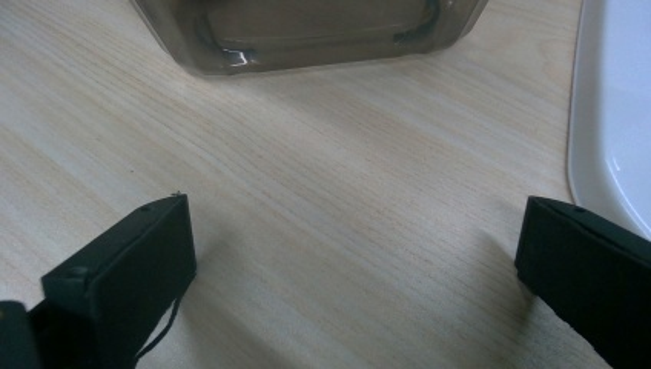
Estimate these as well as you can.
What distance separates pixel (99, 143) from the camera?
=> 11.6 cm
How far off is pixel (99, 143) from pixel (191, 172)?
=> 3.7 cm
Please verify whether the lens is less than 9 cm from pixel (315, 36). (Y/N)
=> N
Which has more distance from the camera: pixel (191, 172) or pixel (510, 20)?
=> pixel (510, 20)
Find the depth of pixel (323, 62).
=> 13.2 cm
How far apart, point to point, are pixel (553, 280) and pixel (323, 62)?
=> 10.5 cm
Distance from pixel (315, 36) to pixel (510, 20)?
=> 8.6 cm
